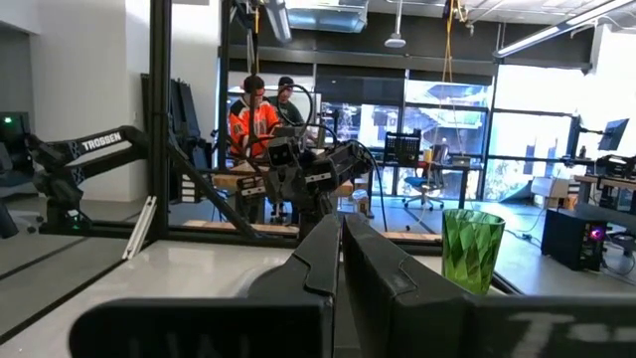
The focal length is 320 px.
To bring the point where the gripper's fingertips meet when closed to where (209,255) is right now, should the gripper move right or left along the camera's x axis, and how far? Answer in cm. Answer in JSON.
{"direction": "left", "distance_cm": 24.4}

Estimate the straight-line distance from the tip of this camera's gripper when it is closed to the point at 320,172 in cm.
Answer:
49.7

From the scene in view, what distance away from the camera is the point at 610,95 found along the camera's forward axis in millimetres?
4284

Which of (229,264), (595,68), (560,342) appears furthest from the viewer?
(595,68)

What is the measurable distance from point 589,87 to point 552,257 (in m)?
2.996

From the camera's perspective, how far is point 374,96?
196.04 inches

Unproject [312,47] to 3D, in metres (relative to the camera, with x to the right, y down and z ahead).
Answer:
(-0.055, -1.992, 4.950)

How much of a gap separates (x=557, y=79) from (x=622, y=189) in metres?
2.449

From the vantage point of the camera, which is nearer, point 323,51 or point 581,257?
point 581,257

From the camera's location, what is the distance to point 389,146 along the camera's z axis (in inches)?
180.72

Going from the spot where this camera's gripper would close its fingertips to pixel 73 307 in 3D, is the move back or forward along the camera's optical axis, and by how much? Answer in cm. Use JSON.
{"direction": "forward", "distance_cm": 36.3}

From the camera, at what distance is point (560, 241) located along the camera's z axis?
9.984ft

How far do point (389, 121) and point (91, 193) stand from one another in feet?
13.905

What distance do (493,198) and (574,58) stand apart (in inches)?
92.26

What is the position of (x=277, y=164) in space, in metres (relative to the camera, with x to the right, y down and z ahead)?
(-0.073, -0.023, 0.615)

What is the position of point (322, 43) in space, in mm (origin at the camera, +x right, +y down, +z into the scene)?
(98, -2048, 4935)

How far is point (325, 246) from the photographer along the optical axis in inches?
3.14

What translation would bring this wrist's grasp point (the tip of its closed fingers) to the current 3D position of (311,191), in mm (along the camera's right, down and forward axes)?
(-19, 9, 498)

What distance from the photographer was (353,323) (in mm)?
462

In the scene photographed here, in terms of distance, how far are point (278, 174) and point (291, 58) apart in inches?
187.01

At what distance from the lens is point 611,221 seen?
9.194 ft

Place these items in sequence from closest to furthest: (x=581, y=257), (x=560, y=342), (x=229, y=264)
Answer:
(x=560, y=342) < (x=229, y=264) < (x=581, y=257)

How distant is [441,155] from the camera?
471.7 cm

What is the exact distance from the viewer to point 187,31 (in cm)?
392.0

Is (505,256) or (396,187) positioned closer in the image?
(505,256)

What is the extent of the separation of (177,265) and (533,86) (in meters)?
5.653
